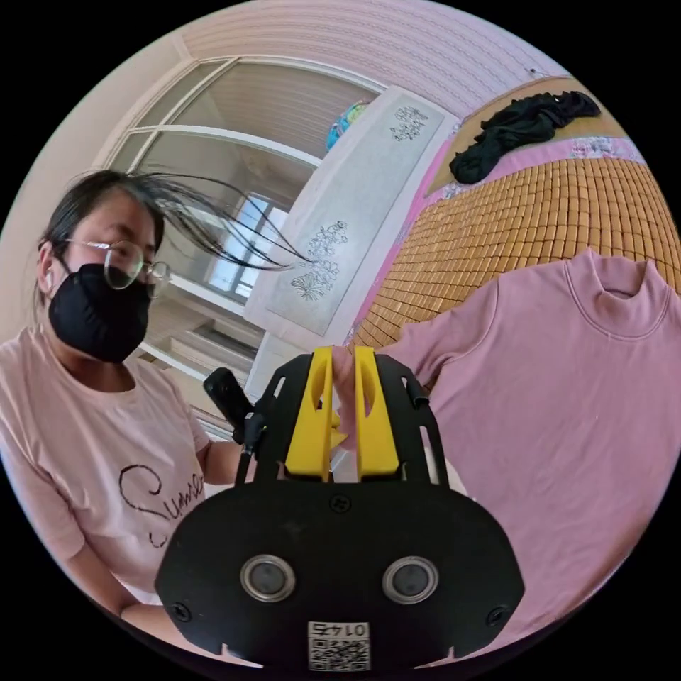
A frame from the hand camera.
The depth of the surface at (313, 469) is fifty-eight millimetres.
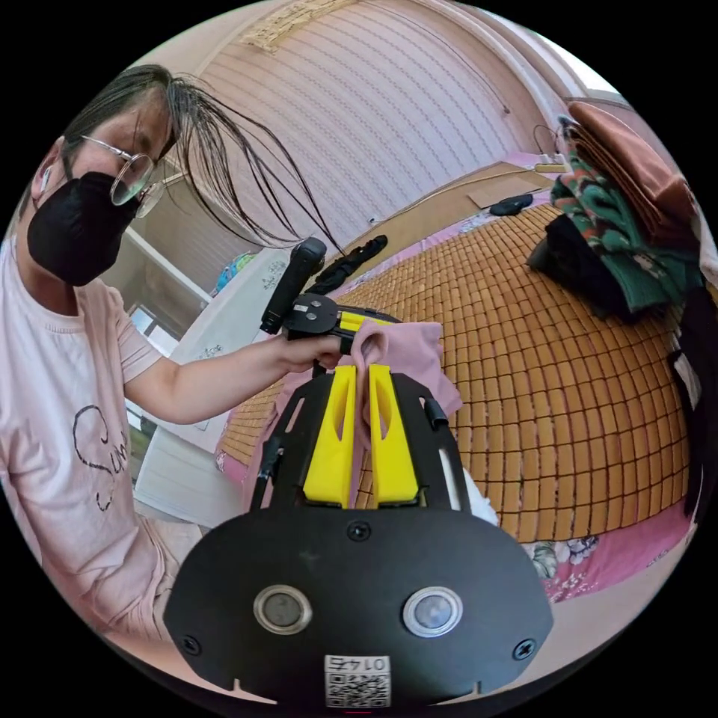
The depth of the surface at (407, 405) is eighty-nine millimetres.
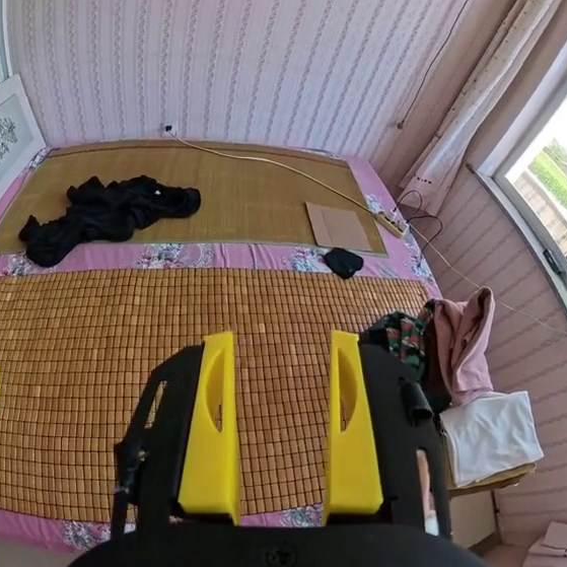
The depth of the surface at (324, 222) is one thousand three hundred seventy-five millimetres.
